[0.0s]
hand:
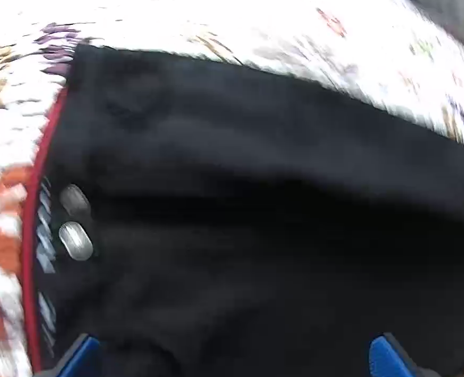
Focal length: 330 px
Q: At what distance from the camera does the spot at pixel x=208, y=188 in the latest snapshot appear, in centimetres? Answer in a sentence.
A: Relative to the camera, the spot at pixel x=208, y=188 in the latest snapshot sits at a depth of 21.7 centimetres.
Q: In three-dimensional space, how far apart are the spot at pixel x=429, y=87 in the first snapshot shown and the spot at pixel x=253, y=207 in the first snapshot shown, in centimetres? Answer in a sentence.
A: The spot at pixel x=253, y=207 in the first snapshot shown lies at a distance from the spot at pixel x=429, y=87 in the first snapshot shown of about 46.1 centimetres.
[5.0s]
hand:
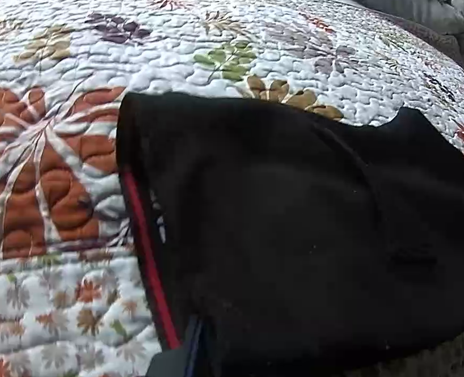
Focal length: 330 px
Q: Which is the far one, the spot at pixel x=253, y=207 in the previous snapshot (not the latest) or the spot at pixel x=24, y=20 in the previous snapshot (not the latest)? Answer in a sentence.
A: Out of the spot at pixel x=253, y=207 in the previous snapshot (not the latest) and the spot at pixel x=24, y=20 in the previous snapshot (not the latest), the one further from the camera is the spot at pixel x=24, y=20 in the previous snapshot (not the latest).
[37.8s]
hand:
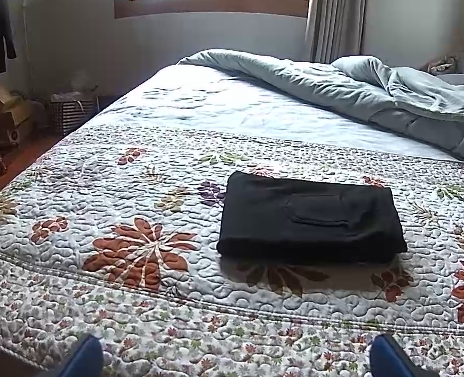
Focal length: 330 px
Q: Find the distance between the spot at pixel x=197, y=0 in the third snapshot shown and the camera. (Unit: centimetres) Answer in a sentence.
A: The estimated depth of the spot at pixel x=197, y=0 in the third snapshot shown from the camera is 218.1 centimetres.
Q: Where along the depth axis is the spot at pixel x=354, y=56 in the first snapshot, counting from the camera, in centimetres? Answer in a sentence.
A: The estimated depth of the spot at pixel x=354, y=56 in the first snapshot from the camera is 41.7 centimetres.
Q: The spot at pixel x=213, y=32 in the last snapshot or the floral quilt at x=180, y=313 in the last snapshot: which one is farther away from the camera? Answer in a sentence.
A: Out of the spot at pixel x=213, y=32 in the last snapshot and the floral quilt at x=180, y=313 in the last snapshot, the one further from the camera is the spot at pixel x=213, y=32 in the last snapshot.
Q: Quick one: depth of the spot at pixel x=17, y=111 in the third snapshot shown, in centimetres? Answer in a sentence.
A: The spot at pixel x=17, y=111 in the third snapshot shown is at a depth of 218.7 centimetres.
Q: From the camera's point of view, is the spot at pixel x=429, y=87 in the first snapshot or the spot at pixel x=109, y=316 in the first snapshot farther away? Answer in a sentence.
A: Of the spot at pixel x=109, y=316 in the first snapshot and the spot at pixel x=429, y=87 in the first snapshot, the one with the larger depth is the spot at pixel x=429, y=87 in the first snapshot.
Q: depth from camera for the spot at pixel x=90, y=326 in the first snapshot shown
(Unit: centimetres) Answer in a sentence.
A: From where the picture was taken, the spot at pixel x=90, y=326 in the first snapshot shown is about 16.3 centimetres away.
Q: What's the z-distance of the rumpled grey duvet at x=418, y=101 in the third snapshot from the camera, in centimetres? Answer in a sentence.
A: The rumpled grey duvet at x=418, y=101 in the third snapshot has a depth from the camera of 108.5 centimetres.
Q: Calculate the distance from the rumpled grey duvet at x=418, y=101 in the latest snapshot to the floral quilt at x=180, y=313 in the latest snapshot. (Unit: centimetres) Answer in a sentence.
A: distance from the rumpled grey duvet at x=418, y=101 in the latest snapshot to the floral quilt at x=180, y=313 in the latest snapshot is roughly 116.6 centimetres
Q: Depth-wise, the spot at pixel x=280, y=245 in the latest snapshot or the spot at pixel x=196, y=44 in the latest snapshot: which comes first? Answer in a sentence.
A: Of the spot at pixel x=196, y=44 in the latest snapshot and the spot at pixel x=280, y=245 in the latest snapshot, the one nearer the lens is the spot at pixel x=280, y=245 in the latest snapshot.
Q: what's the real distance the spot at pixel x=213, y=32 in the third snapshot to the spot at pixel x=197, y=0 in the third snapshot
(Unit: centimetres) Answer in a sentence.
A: In the real scene, the spot at pixel x=213, y=32 in the third snapshot and the spot at pixel x=197, y=0 in the third snapshot are separated by 29.9 centimetres, point to point.
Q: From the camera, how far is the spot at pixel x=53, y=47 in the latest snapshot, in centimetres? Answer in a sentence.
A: The camera is separated from the spot at pixel x=53, y=47 in the latest snapshot by 233.4 centimetres.
